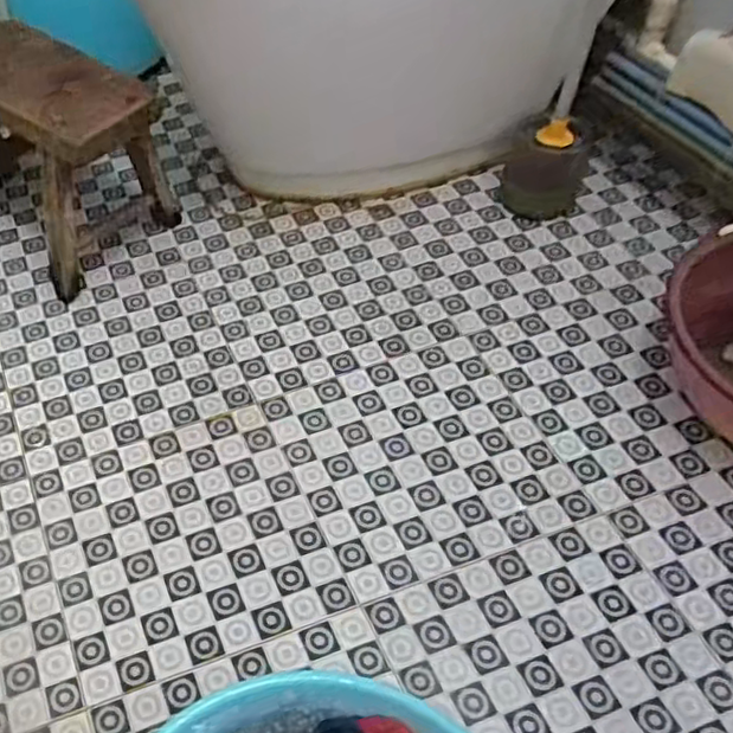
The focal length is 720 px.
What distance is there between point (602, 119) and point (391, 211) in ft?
1.187

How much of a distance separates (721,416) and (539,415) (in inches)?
8.09

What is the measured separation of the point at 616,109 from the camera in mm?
1246

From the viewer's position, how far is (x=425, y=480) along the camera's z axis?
872 mm

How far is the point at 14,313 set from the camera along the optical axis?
3.271 ft

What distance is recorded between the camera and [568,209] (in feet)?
4.007

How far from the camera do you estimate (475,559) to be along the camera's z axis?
0.339 metres

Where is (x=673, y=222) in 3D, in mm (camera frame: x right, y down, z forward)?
(438, -197, 1234)

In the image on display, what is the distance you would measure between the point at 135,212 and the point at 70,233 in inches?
7.40

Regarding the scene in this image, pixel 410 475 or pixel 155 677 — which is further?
pixel 410 475

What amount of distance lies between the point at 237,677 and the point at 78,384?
0.451 metres

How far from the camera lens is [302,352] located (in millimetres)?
990

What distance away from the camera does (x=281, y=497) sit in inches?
32.69

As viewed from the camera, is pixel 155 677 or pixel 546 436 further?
pixel 546 436

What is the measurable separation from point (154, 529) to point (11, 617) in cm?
18.2

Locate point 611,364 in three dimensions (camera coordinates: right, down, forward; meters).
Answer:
(0.303, 0.012, 1.028)

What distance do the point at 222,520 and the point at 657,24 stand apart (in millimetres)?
954

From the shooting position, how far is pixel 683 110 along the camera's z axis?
1.139 metres

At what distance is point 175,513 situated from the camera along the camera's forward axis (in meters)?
0.801

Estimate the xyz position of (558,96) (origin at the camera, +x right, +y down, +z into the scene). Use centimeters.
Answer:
(23.9, -35.0, 110.8)
